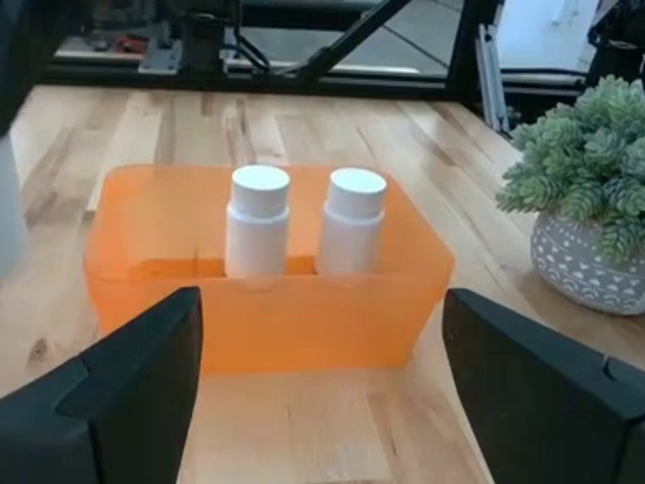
what is distance of the orange basket located at [299, 320] to the camera
(Unit: cm) Return JSON. -> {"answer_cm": 27}
how wide the cap located at [358, 184] is? (Unit: cm) Return JSON. -> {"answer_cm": 3}
Tell me the distance from the viewpoint to the cap located at [358, 184]. (Unit: cm) Return JSON. -> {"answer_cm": 32}
